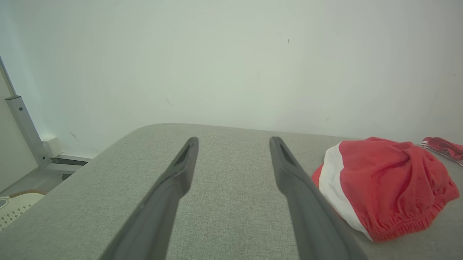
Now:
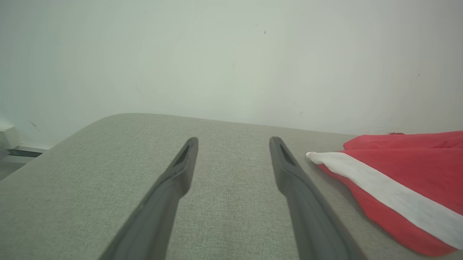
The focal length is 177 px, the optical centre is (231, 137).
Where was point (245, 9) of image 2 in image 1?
[269, 19]
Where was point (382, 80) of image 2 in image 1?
[415, 81]
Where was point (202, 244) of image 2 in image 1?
[244, 252]
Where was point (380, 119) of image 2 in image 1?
[414, 122]
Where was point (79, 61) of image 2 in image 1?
[114, 76]
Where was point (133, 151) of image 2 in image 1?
[170, 160]
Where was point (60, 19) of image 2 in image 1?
[98, 39]
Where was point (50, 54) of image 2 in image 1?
[88, 71]
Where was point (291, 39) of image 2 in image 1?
[315, 45]
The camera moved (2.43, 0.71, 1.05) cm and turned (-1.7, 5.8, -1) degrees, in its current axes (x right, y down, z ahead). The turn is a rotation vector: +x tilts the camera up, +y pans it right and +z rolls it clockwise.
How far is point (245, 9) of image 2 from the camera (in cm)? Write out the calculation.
Same point in image 1: (269, 19)
Lens distortion: small
Without the rotation = (269, 19) rotated by (1.7, -5.8, 1) degrees = (253, 14)
Disparity in x = 253 - 245 = 8 px, too small to triangulate
Depth ≈ 50.1 cm
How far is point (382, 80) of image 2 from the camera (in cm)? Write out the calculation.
Same point in image 1: (415, 81)
Lens distortion: too large to triangulate
Depth ≈ 58.7 cm
